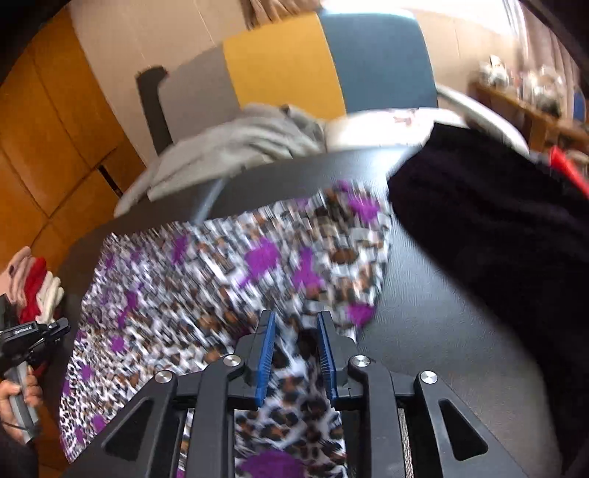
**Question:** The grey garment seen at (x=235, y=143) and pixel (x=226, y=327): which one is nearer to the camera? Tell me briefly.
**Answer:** Pixel (x=226, y=327) is closer.

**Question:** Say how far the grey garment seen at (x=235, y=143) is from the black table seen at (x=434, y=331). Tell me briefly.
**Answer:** It comes to 26 in.

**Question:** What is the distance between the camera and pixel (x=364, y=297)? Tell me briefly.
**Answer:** Around 6 in.

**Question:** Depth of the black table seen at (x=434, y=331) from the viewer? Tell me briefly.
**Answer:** Approximately 5 in.

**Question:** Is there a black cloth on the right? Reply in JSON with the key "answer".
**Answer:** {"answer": "yes"}

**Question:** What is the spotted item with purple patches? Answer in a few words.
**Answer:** A piece of patterned fabric

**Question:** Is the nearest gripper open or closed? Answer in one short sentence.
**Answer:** The nearest gripper is open.

